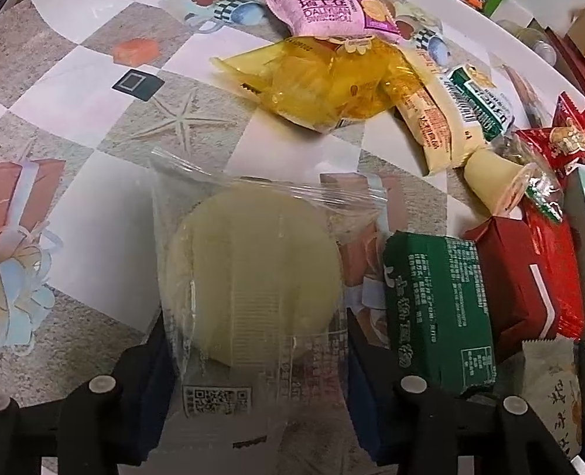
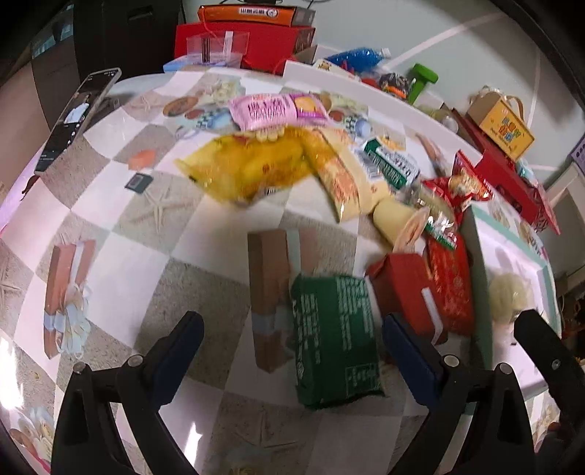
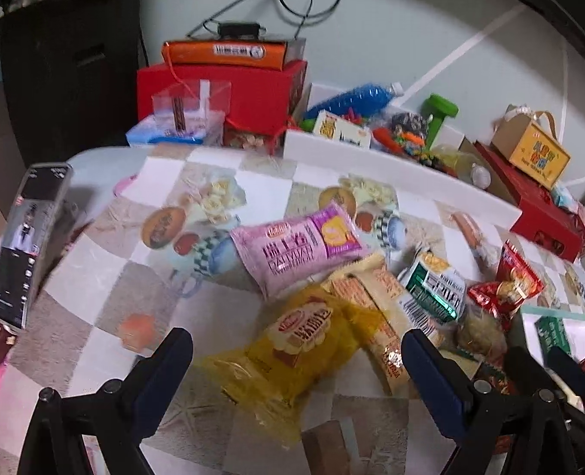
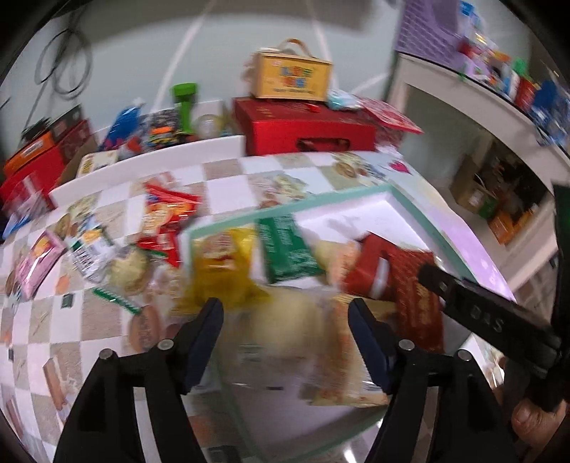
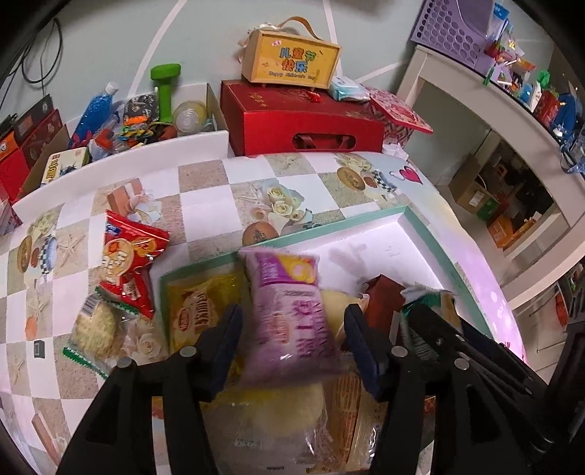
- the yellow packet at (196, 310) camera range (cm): 12.6
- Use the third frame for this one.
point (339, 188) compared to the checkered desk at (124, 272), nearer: checkered desk at (124, 272)
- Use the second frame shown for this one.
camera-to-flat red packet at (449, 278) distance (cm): 16.2
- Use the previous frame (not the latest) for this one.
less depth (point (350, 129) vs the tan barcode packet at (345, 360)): tan barcode packet at (345, 360)
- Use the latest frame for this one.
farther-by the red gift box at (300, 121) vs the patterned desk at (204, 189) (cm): 11.1
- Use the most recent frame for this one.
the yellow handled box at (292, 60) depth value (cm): 36.2
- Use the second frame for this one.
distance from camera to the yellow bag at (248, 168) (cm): 13.4
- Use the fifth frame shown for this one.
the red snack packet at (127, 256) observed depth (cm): 13.9
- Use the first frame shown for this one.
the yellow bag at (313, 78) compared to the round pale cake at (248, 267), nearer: round pale cake
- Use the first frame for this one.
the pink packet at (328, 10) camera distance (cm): 20.7
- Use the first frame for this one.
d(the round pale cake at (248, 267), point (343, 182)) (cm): 9.5
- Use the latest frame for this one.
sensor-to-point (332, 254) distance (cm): 23.1
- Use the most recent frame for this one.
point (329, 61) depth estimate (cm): 38.1
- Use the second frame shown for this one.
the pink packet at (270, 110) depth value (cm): 18.3
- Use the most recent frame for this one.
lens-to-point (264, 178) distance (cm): 27.3
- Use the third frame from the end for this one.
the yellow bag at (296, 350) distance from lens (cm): 12.4
